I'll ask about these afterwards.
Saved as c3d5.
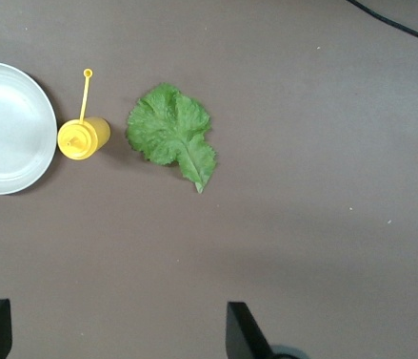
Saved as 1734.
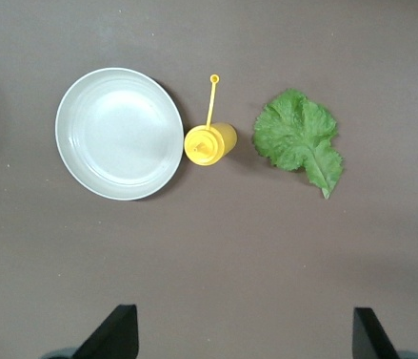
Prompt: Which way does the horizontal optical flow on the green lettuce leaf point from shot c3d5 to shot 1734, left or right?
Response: right

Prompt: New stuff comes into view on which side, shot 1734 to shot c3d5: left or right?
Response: right

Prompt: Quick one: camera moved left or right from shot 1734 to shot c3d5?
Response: right

